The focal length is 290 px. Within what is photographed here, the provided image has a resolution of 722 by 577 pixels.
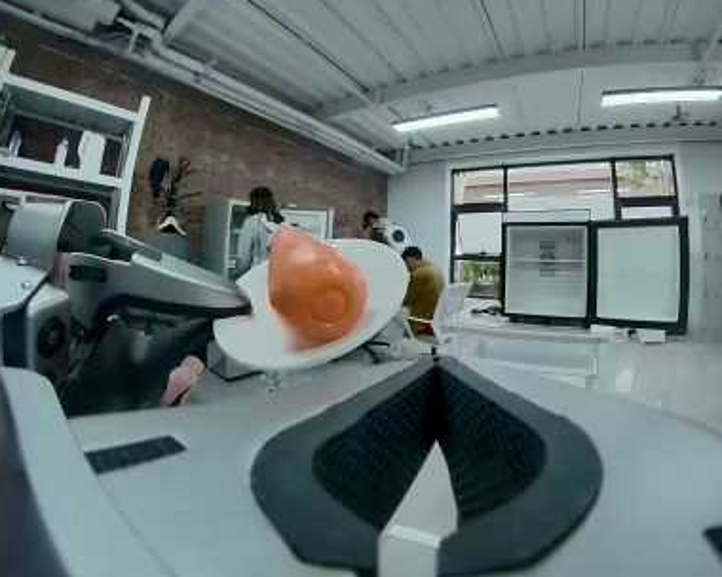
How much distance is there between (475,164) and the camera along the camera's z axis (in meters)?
3.93

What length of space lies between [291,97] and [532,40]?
9.031ft

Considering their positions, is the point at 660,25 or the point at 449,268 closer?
the point at 660,25

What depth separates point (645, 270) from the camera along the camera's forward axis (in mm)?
774

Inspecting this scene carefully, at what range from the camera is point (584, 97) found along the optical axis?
1.99 metres

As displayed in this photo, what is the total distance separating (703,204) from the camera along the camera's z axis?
1880 mm

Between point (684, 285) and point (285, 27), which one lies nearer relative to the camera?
point (684, 285)

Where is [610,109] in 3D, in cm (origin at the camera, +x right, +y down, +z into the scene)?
(284.0, -198.4, 204.2)

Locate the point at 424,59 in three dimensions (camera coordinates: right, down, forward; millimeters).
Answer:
(481, -2046, 2009)

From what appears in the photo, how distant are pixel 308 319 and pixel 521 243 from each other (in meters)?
1.50

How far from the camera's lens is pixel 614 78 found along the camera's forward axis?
1523 mm

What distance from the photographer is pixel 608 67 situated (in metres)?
1.24

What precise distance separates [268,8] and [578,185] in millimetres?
4286

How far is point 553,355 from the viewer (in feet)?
3.95

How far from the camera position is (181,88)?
213.9 cm

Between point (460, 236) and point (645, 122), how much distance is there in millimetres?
3244

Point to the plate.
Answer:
(377, 289)

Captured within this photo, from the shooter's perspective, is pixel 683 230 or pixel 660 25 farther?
pixel 660 25
